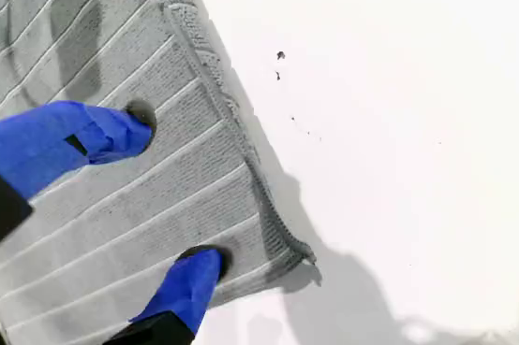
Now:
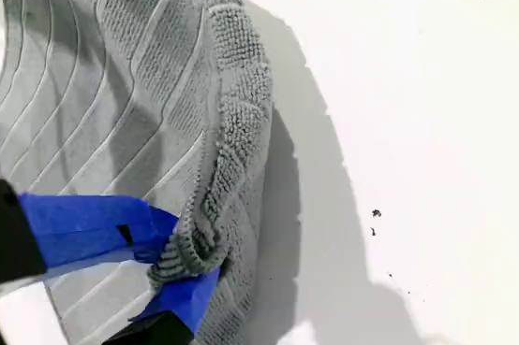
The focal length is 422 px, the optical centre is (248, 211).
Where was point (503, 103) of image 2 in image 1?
out of view
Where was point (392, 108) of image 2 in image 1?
out of view
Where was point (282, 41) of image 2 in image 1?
out of view
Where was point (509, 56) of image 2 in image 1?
out of view
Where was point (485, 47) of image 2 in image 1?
out of view
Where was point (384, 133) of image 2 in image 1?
out of view
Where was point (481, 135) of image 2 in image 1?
out of view
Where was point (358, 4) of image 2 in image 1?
out of view
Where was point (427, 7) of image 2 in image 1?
out of view
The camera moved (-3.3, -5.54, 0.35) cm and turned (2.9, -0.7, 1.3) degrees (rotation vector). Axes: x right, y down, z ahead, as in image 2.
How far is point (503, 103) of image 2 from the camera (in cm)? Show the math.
Match in image 1: out of view, so can't triangulate
Depth ≈ 15.7 cm
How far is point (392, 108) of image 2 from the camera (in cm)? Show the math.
Match in image 1: out of view, so can't triangulate
Depth ≈ 18.0 cm
